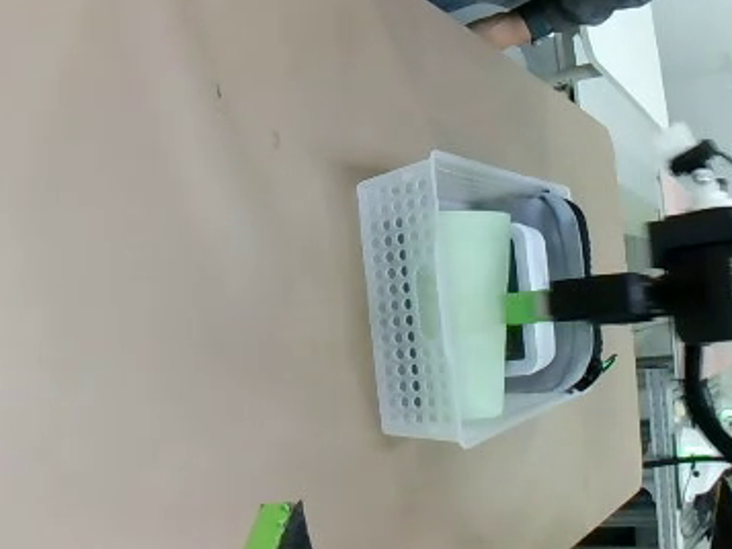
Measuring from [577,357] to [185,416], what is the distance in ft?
1.27

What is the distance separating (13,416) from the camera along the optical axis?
0.32m

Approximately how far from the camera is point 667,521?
1.84 m

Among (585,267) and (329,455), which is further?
(585,267)

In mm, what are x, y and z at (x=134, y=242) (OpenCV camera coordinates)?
(-126, -17, 390)

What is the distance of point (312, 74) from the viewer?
535 millimetres

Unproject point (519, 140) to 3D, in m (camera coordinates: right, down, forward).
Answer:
(0.175, -0.156, 0.835)

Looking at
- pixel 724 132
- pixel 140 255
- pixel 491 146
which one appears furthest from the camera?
pixel 724 132

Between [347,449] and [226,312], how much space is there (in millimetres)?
146

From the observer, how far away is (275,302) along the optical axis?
478 millimetres

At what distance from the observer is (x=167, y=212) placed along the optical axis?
1.353ft

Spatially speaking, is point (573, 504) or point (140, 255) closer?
point (140, 255)

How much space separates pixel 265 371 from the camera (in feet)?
1.52

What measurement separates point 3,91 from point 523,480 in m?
0.62

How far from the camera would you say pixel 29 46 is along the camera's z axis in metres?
0.34

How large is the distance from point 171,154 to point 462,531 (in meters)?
0.42

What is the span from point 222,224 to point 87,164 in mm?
102

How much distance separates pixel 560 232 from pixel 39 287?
1.587 feet

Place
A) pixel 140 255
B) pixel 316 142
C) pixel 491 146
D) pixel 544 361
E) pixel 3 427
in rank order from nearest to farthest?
pixel 3 427, pixel 140 255, pixel 316 142, pixel 544 361, pixel 491 146

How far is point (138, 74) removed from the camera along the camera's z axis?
0.40 metres

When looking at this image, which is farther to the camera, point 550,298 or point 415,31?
point 415,31

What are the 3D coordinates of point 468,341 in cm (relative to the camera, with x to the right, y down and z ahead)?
(7.3, 4.8, 52.8)

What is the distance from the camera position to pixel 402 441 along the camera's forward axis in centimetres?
57.7
